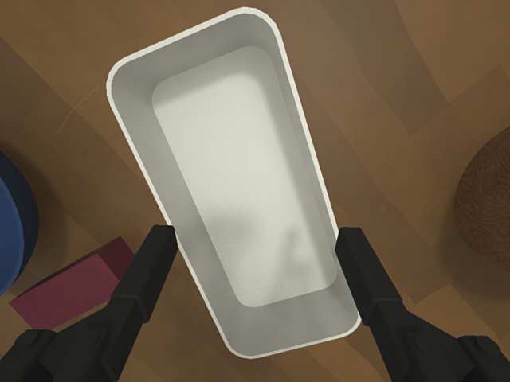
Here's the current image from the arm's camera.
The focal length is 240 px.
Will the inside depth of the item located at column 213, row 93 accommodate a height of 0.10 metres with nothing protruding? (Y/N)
N
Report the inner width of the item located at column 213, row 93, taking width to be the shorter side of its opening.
0.09 metres
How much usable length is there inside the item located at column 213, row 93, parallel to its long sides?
0.21 metres
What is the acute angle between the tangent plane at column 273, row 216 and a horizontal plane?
0 degrees
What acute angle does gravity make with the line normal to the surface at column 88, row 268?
0 degrees
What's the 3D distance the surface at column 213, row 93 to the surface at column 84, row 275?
0.17 metres
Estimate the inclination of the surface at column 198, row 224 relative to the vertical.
0 degrees
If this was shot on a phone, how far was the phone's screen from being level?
15 degrees
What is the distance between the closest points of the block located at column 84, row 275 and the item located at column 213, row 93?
0.07 metres
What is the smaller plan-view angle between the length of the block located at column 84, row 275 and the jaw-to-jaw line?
30 degrees
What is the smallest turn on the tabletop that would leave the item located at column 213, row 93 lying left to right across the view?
70 degrees
